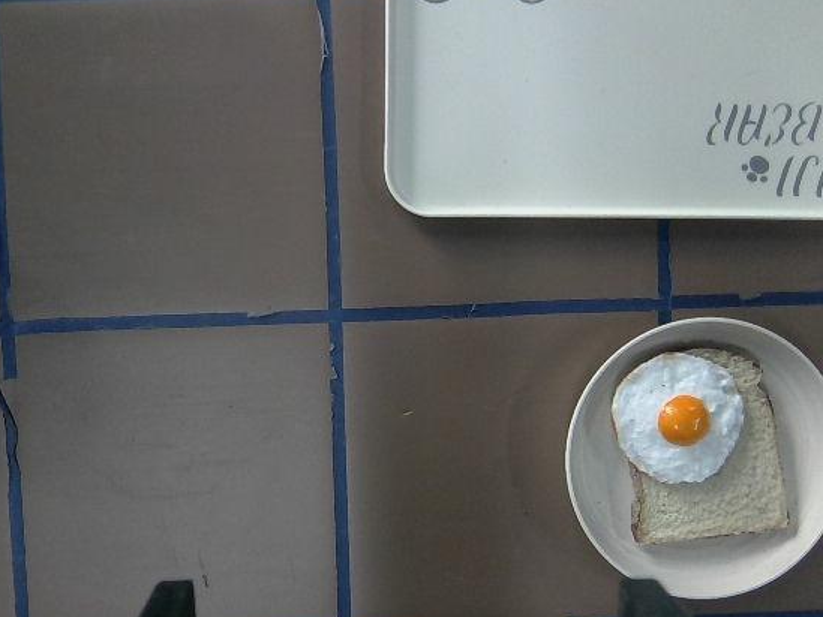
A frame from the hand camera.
> What's the fried egg at (678, 406)'s width?
A: 0.064 m
B: 0.032 m
C: 0.045 m
D: 0.091 m
D
> Can you estimate how far the plate at (721, 566) is from the fried egg at (678, 406)?
A: 0.130 m
B: 0.334 m
C: 0.208 m
D: 0.535 m
A
